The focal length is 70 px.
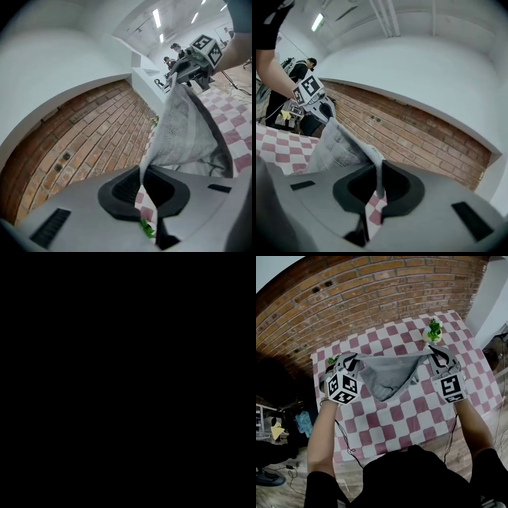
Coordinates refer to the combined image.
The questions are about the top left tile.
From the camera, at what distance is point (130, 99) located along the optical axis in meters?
0.861

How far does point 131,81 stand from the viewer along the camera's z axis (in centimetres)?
97.3

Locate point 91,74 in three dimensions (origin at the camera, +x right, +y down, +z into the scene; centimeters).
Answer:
(-26.7, -37.7, 47.7)

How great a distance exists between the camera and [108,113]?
59.9 centimetres

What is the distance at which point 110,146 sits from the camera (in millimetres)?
497

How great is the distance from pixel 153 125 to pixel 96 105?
2.118 feet

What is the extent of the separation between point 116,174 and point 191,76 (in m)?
0.296

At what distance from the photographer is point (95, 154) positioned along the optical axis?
42.2 centimetres

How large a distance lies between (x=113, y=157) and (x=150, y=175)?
1.434 ft

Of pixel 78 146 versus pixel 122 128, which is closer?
pixel 78 146

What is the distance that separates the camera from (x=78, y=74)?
410 millimetres

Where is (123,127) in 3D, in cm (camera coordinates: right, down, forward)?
(-2.3, 1.0, 62.8)

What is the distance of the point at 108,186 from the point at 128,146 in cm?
53.1

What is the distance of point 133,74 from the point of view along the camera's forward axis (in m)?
0.905

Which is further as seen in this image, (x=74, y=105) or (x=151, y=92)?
(x=151, y=92)

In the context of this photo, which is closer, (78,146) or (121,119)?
(78,146)

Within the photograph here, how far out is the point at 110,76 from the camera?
593 millimetres
